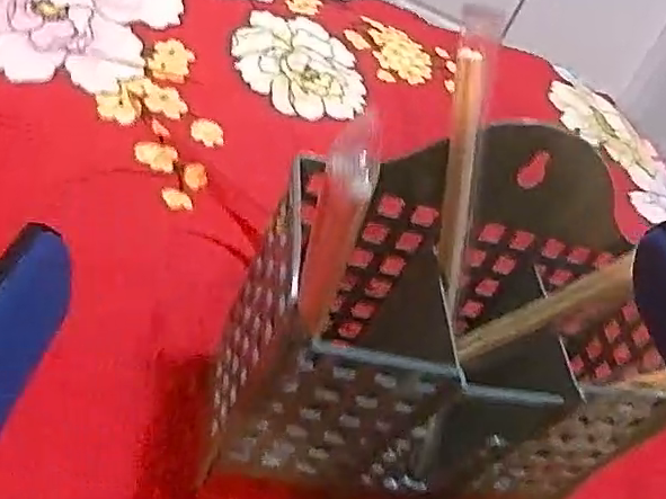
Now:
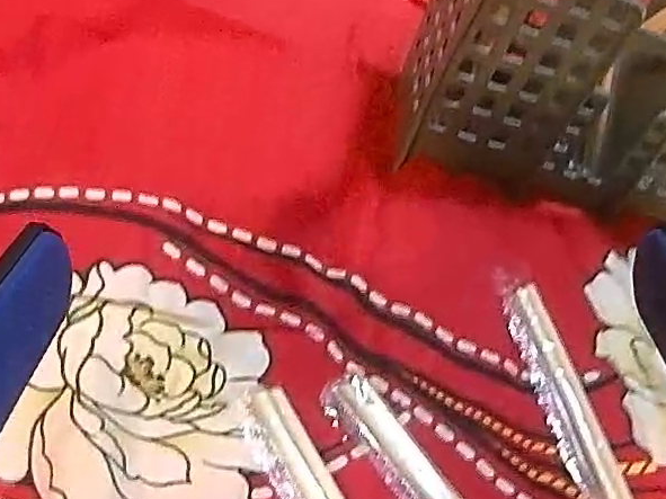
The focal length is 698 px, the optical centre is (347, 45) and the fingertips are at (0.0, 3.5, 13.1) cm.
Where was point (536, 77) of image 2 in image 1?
[342, 423]
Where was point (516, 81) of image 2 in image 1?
[319, 425]
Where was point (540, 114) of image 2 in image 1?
[350, 447]
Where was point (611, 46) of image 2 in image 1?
[426, 403]
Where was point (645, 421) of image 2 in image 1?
out of view
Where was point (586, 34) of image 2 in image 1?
[395, 395]
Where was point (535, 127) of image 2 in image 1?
[347, 456]
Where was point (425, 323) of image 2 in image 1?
out of view
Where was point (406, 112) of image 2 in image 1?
[206, 428]
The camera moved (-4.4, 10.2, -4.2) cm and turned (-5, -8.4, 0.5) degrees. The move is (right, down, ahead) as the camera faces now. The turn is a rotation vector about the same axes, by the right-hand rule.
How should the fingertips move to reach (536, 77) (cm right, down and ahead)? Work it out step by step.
Match in image 1: (342, 423)
Lens distortion: too large to triangulate
Estimated depth ≈ 27.0 cm
Right of the camera ≈ 7.5 cm
Down from the camera ≈ 1.3 cm
From the fingertips = (right, down, depth) - fingertips = (7.5, 1.3, 27.0) - (0.0, 3.5, 13.1) = (7.5, -2.2, 13.9) cm
Would the fingertips close on that exact spot? no
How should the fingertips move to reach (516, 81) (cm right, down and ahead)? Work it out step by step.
Match in image 1: (319, 425)
Lens distortion: too large to triangulate
Estimated depth ≈ 27.1 cm
Right of the camera = (x - centre x) · depth / focal length = (516 - 347) · 27.1 / 698 = 6.6 cm
Down from the camera = (y - centre y) · depth / focal length = (81 - 45) · 27.1 / 698 = 1.4 cm
From the fingertips = (right, down, depth) - fingertips = (6.6, 1.4, 27.1) - (0.0, 3.5, 13.1) = (6.6, -2.1, 14.0) cm
Would the fingertips close on that exact spot? no
